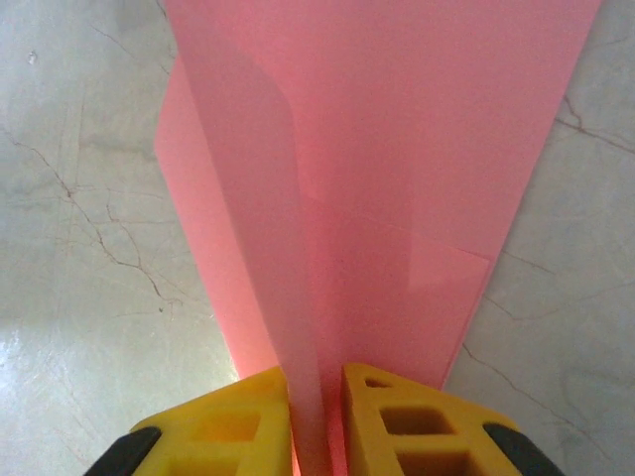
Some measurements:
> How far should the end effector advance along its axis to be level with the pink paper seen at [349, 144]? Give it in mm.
23 millimeters
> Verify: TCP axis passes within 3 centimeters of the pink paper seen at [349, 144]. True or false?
false
